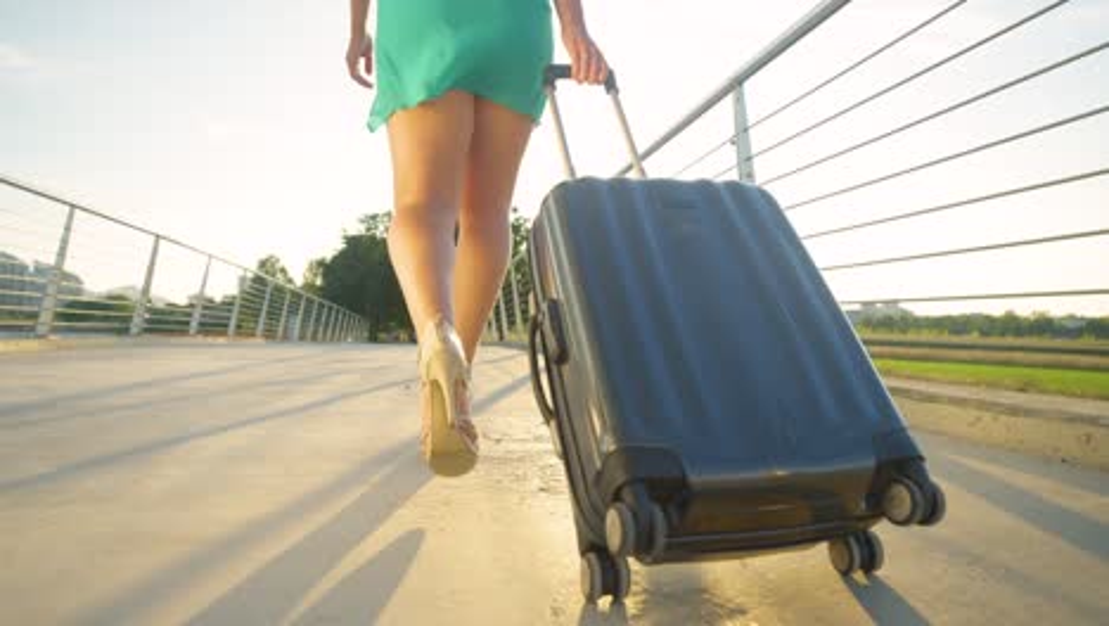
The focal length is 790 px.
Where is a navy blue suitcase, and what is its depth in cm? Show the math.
Pixel: (704, 382)
Edges: (548, 74), (847, 572)
Size in pixels = √((847 − 548)² + (572 − 74)²) = 581 px
Physical size ≈ 82.9 cm
Depth = focal length × physical size / size in pixels = 790 × 82.9 / 581 = 112.7 cm
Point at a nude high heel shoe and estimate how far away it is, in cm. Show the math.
Pixel: (446, 401)
Edges: (439, 318), (453, 475)
Size in pixels = √((453 − 439)² + (475 − 318)²) = 158 px
Physical size ≈ 27.3 cm
Depth = focal length × physical size / size in pixels = 790 × 27.3 / 158 = 136.5 cm
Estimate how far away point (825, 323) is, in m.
1.233
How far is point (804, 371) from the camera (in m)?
1.155
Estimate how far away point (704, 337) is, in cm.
116.6
